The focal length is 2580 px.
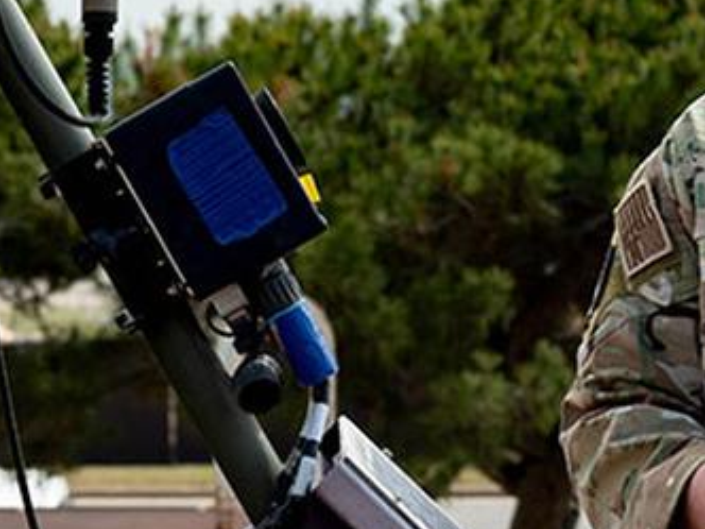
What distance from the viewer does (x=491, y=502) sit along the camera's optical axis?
1870 centimetres

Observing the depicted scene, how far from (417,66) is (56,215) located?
170 cm

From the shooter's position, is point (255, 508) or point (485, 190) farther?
point (485, 190)

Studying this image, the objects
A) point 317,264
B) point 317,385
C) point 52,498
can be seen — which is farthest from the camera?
point 52,498

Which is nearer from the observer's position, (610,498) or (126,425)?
(610,498)

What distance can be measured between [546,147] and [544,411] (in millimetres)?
1086

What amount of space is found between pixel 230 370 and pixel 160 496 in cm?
1633

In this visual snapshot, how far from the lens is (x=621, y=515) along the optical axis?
7.80ft

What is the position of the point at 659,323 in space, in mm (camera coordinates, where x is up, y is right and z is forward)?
(-56, 288, 2422)

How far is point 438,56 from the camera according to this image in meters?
11.0

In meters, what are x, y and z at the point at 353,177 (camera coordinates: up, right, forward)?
(0.35, 0.00, 10.29)

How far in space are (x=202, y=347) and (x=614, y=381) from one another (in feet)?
1.35

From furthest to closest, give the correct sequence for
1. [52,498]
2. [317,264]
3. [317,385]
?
[52,498]
[317,264]
[317,385]

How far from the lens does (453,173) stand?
1035 cm

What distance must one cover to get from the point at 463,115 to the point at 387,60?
59cm

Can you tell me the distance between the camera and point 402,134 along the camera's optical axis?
10.5 m

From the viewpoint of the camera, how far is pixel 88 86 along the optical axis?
262cm

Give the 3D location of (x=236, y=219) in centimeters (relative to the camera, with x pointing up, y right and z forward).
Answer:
(4, -10, 228)

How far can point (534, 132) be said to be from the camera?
10697 millimetres

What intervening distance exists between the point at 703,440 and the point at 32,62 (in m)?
0.78

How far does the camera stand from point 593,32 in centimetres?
1129

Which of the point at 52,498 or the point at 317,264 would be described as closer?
the point at 317,264

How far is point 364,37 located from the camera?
11.3 metres
